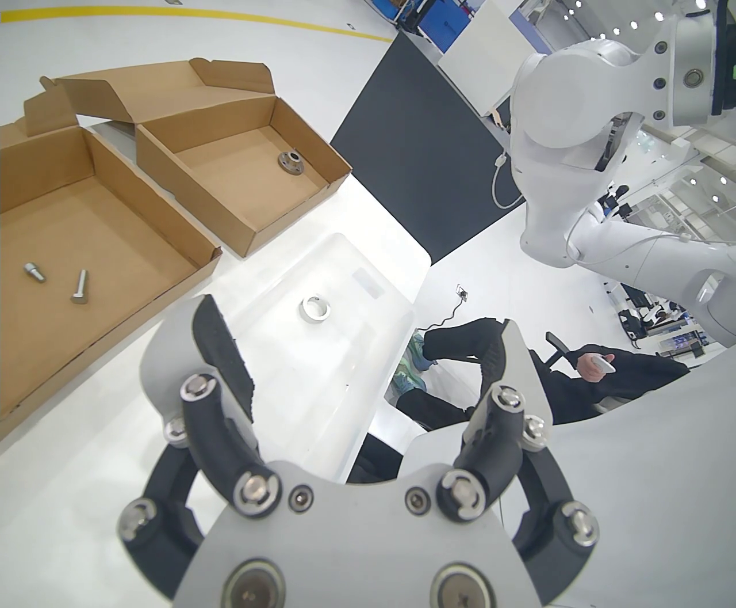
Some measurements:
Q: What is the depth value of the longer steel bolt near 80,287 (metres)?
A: 0.284m
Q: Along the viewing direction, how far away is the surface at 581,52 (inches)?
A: 7.0in
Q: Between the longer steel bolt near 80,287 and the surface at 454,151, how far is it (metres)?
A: 1.130m
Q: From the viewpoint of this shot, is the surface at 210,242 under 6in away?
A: No
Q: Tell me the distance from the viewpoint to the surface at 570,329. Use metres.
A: 3.625m
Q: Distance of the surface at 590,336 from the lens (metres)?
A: 4.032m
